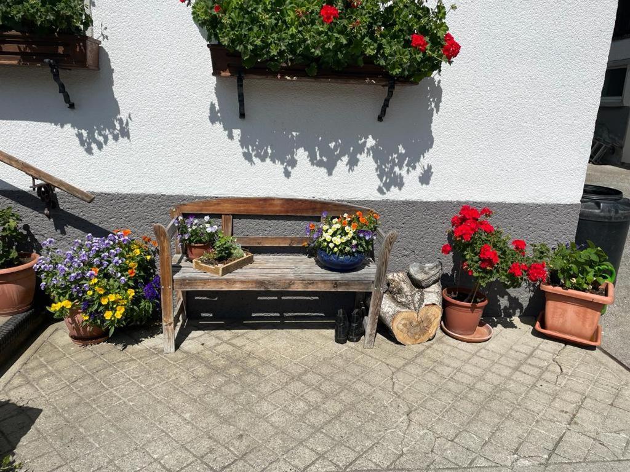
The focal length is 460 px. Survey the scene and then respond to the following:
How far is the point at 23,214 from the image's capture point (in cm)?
374

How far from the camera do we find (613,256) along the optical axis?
4.24 metres

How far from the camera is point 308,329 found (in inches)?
156

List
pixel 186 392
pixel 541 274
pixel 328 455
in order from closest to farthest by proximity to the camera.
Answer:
pixel 328 455
pixel 186 392
pixel 541 274

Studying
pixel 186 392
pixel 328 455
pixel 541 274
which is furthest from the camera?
pixel 541 274

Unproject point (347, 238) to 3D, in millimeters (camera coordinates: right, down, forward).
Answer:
(243, 16, 3424)

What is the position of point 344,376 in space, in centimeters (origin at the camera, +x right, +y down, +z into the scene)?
(21, 101, 327)

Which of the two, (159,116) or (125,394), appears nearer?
(125,394)

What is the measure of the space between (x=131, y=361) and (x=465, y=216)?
282 cm

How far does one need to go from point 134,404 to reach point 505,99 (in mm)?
3591

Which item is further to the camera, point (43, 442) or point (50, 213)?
point (50, 213)

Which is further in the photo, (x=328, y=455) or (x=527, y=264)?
(x=527, y=264)

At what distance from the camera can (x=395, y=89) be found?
12.0ft

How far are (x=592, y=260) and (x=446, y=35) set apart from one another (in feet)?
7.03

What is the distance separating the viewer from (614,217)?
4.09 metres

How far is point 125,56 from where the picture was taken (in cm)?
345

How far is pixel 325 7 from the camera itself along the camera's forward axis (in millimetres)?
3023

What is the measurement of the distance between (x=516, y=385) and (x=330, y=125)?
2411 mm

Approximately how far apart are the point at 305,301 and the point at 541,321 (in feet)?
6.90

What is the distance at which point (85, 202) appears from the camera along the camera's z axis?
369 cm

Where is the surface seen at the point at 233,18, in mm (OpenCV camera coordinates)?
(-540, -1444, 3014)

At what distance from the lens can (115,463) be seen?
240cm

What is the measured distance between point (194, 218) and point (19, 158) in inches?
55.5
